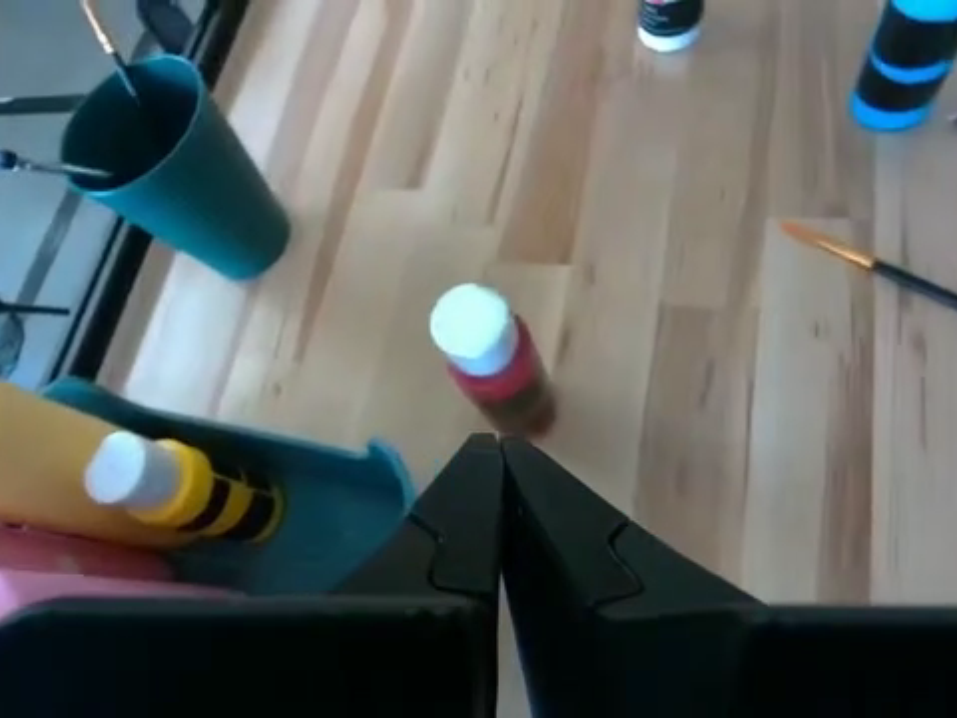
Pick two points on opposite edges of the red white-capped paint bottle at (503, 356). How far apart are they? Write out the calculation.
Physical span ≈ 3.1 cm
Opposite edges: (454, 381), (531, 343)
Span in the image = √((531 − 454)² + (381 − 343)²) = 86 px
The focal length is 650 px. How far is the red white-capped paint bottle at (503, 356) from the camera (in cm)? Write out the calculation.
Distance from the camera = focal length × physical span ÷ span in the image = 650 × 3.1 ÷ 86 = 23.4 cm
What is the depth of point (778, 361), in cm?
27.8
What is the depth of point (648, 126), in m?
0.342
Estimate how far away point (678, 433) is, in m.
0.280
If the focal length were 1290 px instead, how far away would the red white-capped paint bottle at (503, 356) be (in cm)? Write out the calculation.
Distance from the camera = focal length × physical span ÷ span in the image = 1290 × 3.1 ÷ 86 = 46.5 cm
